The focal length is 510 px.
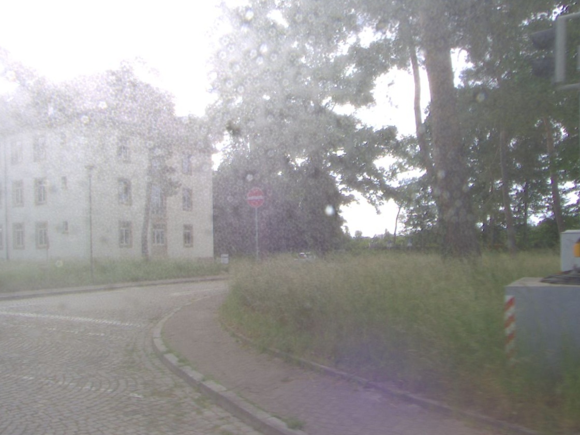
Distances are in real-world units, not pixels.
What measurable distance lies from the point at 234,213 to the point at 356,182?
2401 inches

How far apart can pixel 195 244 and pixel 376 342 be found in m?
46.9

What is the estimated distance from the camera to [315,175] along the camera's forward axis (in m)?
20.4

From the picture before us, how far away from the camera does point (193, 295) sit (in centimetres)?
1910

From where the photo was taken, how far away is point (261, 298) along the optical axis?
9700 millimetres

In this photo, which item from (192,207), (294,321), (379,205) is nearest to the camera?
(294,321)

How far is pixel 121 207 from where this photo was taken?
43.3 m

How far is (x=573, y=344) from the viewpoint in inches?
159

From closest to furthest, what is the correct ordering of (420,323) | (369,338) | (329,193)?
(420,323)
(369,338)
(329,193)

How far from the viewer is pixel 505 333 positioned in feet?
14.0

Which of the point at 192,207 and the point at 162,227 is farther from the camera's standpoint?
the point at 192,207

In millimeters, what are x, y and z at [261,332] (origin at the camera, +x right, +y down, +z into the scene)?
(-460, 1765, 7961)

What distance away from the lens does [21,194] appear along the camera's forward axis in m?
44.2

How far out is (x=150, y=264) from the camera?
30.2 m

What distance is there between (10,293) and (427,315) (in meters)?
18.5

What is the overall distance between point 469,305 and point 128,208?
42.2 meters

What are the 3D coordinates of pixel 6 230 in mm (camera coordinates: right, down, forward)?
(-24976, 1138, 44792)

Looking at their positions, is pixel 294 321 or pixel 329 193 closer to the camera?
pixel 294 321

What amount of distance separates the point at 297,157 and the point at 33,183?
31.7 m

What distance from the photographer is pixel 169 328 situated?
33.0 feet

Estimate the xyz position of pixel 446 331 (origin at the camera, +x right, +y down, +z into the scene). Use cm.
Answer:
(147, 104, 472)

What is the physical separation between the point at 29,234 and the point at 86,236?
682 centimetres

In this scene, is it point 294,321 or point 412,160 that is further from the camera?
point 412,160
